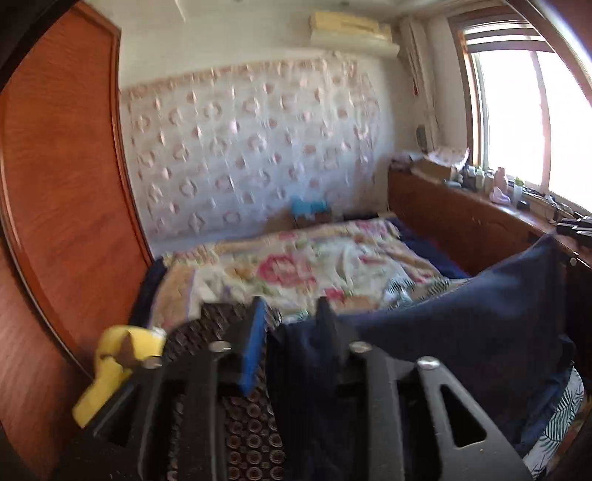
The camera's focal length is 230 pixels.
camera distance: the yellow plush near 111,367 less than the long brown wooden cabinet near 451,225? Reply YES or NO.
YES

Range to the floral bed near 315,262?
About 1.05m

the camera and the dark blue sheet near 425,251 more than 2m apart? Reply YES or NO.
NO

